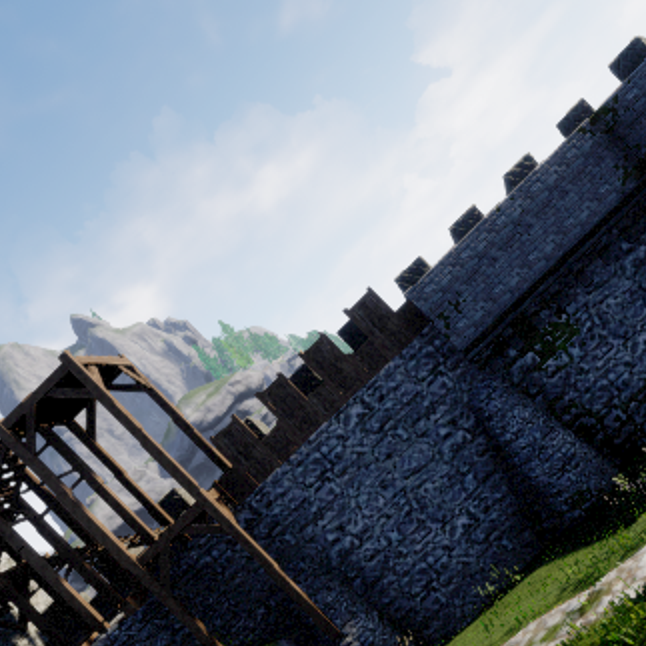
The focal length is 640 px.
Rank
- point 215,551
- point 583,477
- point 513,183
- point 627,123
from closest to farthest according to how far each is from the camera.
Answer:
point 583,477
point 627,123
point 215,551
point 513,183

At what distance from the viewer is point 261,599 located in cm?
2052

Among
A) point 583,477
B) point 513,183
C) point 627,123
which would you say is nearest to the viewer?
point 583,477

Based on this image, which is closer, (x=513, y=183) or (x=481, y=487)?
(x=481, y=487)

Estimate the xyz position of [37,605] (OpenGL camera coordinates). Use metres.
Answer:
(-11.29, -11.50, -26.48)

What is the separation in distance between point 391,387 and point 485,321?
12.1ft

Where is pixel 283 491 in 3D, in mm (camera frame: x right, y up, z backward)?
(-1171, -5545, -20680)

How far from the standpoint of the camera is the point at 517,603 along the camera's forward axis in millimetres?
15333

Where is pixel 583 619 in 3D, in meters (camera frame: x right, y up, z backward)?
(4.27, -4.85, -9.53)

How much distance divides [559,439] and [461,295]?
5.42m

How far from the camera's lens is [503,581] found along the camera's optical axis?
19.6 metres

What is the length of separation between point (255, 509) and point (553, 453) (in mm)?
9680

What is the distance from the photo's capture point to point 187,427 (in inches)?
942

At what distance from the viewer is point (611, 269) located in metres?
19.9

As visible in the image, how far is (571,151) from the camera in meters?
19.8

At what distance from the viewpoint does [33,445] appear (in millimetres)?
20546

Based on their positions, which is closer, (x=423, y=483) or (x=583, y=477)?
(x=583, y=477)

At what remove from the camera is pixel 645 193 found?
19.5 metres

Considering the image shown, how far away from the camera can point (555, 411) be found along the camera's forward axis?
19813 millimetres

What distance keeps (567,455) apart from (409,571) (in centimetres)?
640

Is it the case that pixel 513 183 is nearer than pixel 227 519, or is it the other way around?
pixel 227 519

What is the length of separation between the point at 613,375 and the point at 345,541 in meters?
10.3

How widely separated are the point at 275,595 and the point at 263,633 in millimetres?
1199
